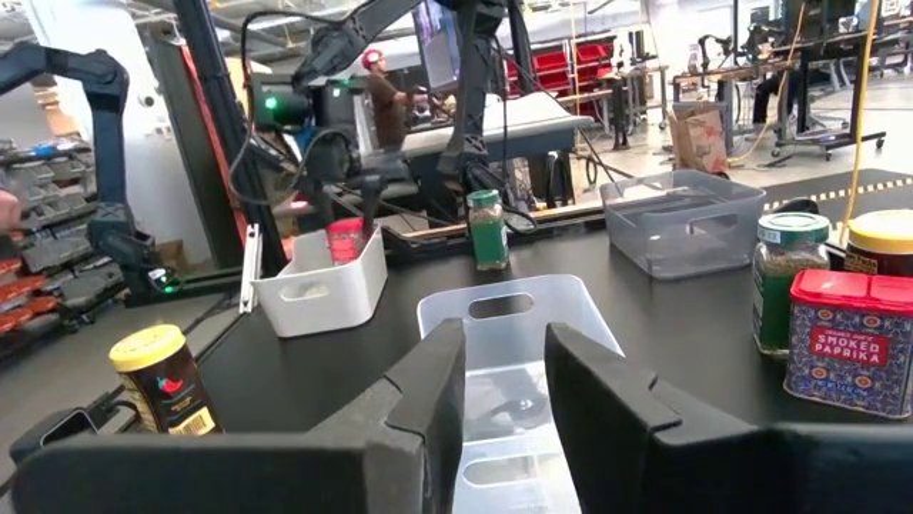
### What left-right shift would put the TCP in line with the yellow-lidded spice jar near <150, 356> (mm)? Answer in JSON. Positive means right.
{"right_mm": -243}

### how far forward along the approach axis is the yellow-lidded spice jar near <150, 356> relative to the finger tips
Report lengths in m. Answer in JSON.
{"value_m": 0.199}

